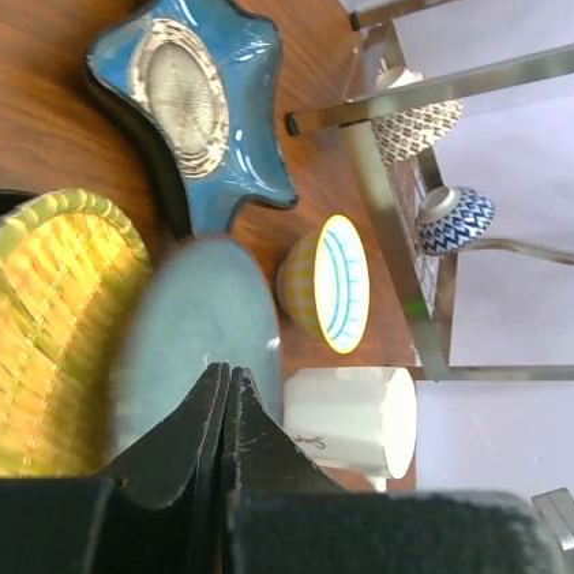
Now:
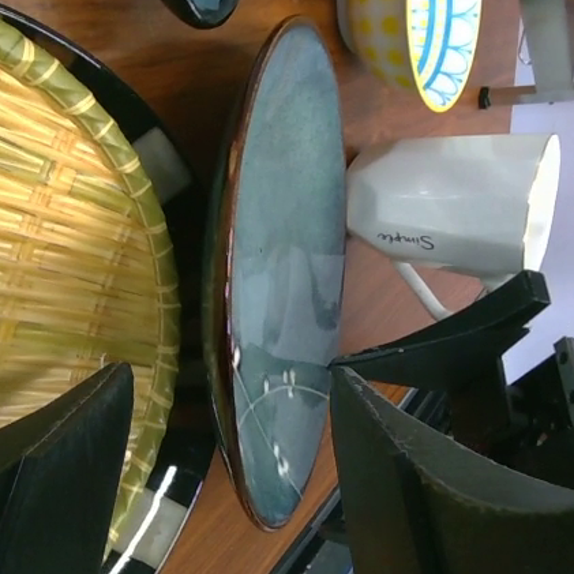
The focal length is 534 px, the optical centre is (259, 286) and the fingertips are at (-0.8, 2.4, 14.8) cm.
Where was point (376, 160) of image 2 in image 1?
[292, 380]
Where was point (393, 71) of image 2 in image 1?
[308, 321]
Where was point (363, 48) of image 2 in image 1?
[291, 307]
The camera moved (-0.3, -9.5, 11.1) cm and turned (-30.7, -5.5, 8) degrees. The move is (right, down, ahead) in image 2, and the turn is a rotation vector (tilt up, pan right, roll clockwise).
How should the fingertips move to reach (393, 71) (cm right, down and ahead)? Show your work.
Same point in image 1: (308, 321)
Lens distortion: small
With the camera's turn undone = (308, 321) rotated by (30.7, 5.5, -8) degrees = (354, 1)
Disparity in y = 1 − 71 = -70 px
Pixels from centre = 1 − 286 = -285 px
Depth = (focal length × move down − pixels from centre × move ahead) ÷ disparity = (534 × (-9.5) − (-285) × 11.1) ÷ (-70) = (-5073 − (-3163.5)) ÷ (-70) = -1909.5 ÷ (-70) = 27.3 cm
Right of the camera = (x − centre x) × depth ÷ focal length = (393 − 259) × 27.3 ÷ 534 = 6.9 cm
Down from the camera = (y − centre y) × depth ÷ focal length = (71 − 286) × 27.3 ÷ 534 = -11.0 cm
From the fingertips = (right, down, depth) − fingertips = (6.9, -11.0, 27.3) − (-0.8, 2.4, 14.8) = (7.7, -13.4, 12.5) cm
If I closed now, would that point be between the fingertips? no
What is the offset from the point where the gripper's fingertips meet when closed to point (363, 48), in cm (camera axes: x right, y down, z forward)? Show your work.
Same point in image 1: (291, 307)
Lens distortion: small
With the camera's turn undone = (291, 307) rotated by (30.7, 5.5, -8) degrees = (333, -14)
Disparity in y = -14 − 48 = -62 px
Pixels from centre = -14 − 286 = -300 px
Depth = (focal length × move down − pixels from centre × move ahead) ÷ disparity = (534 × (-9.5) − (-300) × 11.1) ÷ (-62) = (-5073 − (-3330)) ÷ (-62) = -1743 ÷ (-62) = 28.1 cm
Right of the camera ≈ 5.5 cm
Down from the camera ≈ -12.7 cm
From the fingertips = (right, down, depth) − fingertips = (5.5, -12.7, 28.1) − (-0.8, 2.4, 14.8) = (6.3, -15.1, 13.3) cm
If I closed now, would that point be between the fingertips? no
